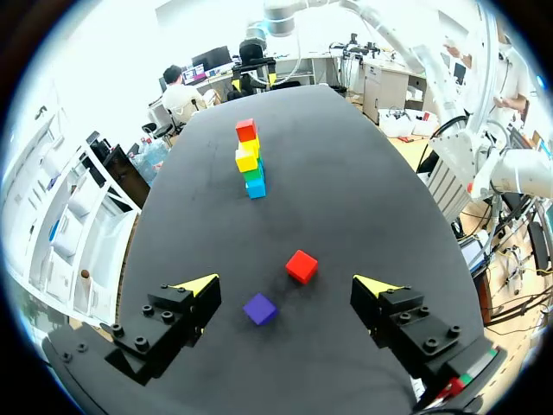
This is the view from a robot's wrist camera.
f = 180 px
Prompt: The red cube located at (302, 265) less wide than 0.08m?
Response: yes

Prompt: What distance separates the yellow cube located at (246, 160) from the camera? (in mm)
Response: 284mm

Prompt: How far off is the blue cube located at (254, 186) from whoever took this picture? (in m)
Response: 0.319m

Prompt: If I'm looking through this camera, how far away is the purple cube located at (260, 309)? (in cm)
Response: 19.6cm

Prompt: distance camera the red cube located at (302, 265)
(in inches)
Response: 8.8in

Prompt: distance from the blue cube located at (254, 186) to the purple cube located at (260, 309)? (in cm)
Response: 20.5cm

